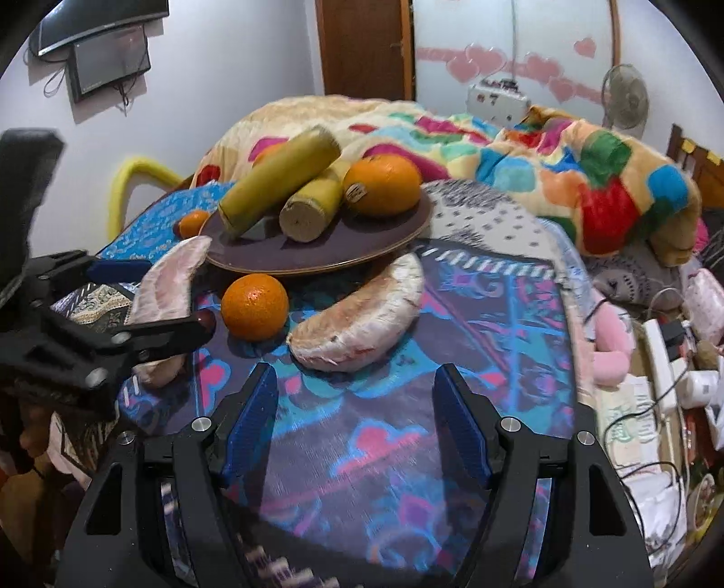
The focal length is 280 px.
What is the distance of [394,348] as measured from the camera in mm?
138

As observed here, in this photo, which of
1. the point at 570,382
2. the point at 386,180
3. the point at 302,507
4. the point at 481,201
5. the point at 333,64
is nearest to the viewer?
the point at 302,507

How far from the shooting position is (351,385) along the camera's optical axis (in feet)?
0.409

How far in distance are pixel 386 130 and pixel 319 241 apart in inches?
15.98

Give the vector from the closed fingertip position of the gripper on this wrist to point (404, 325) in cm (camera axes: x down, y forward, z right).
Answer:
(-2.4, 0.2, 2.3)

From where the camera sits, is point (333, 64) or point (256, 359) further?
point (333, 64)

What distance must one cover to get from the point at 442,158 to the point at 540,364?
0.447 metres

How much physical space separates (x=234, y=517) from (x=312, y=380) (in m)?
0.074

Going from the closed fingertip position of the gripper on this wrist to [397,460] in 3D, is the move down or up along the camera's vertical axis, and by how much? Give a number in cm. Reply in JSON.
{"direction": "down", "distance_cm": 2.8}

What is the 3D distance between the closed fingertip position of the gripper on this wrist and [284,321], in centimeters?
4.7

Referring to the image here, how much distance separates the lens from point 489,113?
1.182m

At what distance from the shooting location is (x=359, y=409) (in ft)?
0.381

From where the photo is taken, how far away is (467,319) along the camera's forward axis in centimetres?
14.8

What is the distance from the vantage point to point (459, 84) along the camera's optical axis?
1.369 meters

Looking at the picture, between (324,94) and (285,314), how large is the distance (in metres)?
2.911

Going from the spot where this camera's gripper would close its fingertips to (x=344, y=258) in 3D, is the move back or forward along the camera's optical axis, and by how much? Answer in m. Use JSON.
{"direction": "forward", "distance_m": 0.044}

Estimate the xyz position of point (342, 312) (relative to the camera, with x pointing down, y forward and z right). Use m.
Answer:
(0.006, 0.138, -0.005)

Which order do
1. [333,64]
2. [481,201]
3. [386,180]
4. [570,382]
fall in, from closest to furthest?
[570,382], [386,180], [481,201], [333,64]

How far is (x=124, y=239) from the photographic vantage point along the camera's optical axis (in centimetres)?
27.4

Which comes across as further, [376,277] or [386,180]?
[386,180]

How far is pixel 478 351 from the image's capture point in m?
0.131

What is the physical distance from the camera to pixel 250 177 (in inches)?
7.41

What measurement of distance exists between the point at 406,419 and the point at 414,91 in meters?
2.105

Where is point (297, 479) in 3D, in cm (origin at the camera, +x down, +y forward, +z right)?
(7.1, 9.3, -2.2)

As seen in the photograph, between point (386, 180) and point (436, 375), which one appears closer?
point (436, 375)

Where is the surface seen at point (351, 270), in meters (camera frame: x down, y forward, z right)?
(-0.019, 0.183, -0.001)

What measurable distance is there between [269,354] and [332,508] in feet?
0.268
